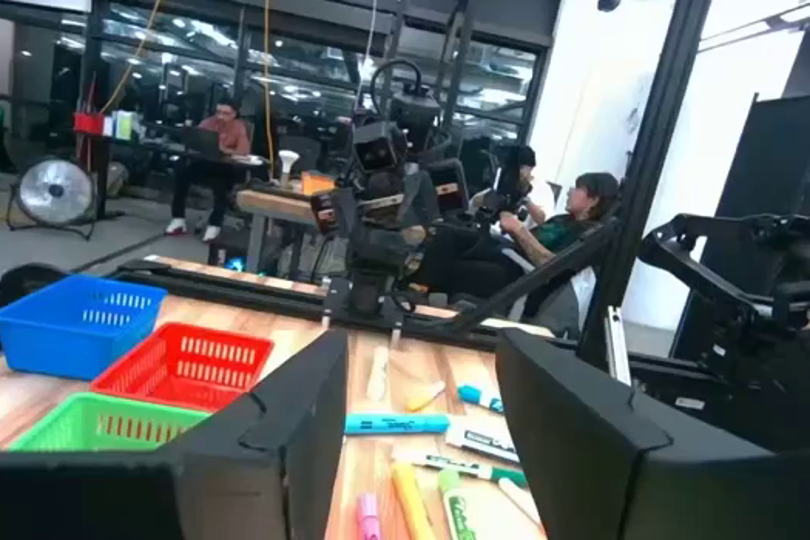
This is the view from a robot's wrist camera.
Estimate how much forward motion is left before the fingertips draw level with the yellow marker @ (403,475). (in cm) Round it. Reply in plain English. Only counting the approach direction, the yellow marker @ (403,475) is forward of the fingertip plane by 24 cm.
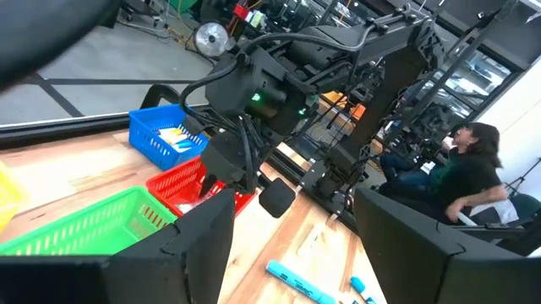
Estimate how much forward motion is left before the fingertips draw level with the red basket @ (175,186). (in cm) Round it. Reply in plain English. Only counting the approach direction, the red basket @ (175,186) is forward of the fingertip plane by 28 cm.
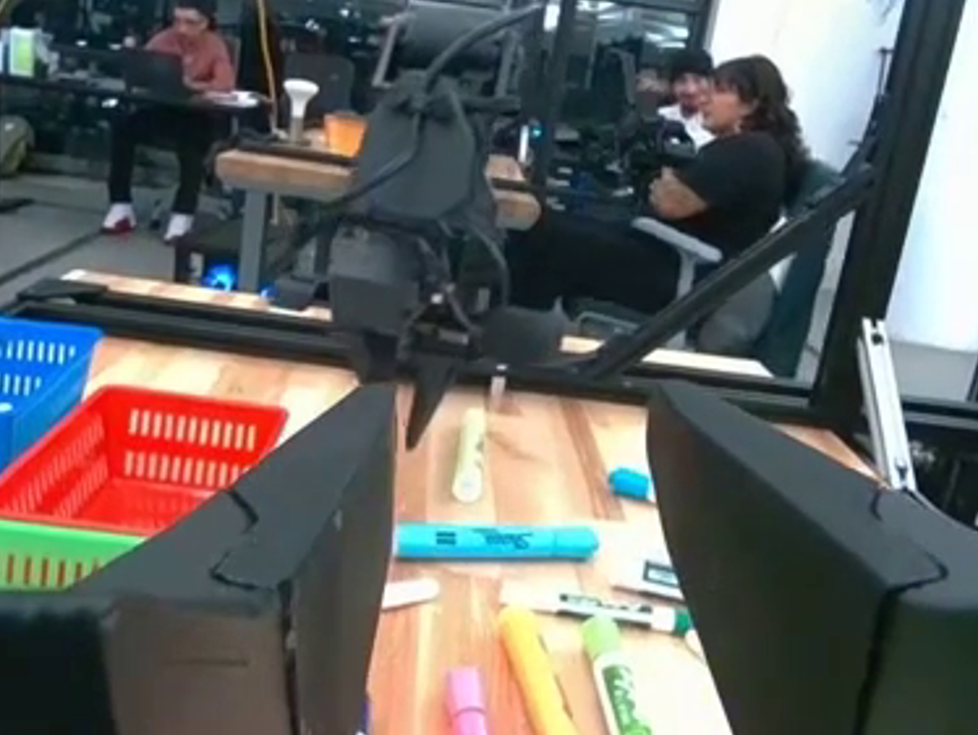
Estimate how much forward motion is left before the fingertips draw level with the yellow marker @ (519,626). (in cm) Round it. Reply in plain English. Only counting the approach direction, the yellow marker @ (519,626) is forward of the fingertip plane by 24 cm.
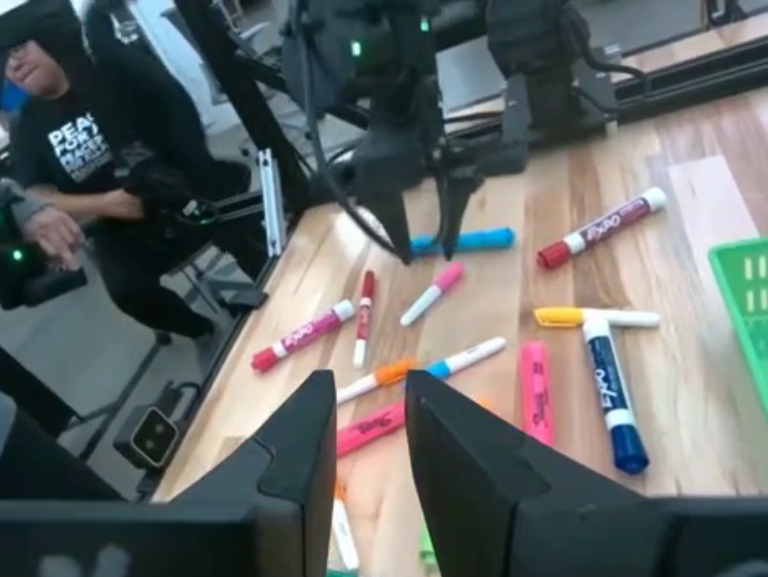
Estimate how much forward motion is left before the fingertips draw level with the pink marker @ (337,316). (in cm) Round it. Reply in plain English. Only counting the approach direction, the pink marker @ (337,316) is forward of the fingertip plane by 41 cm.
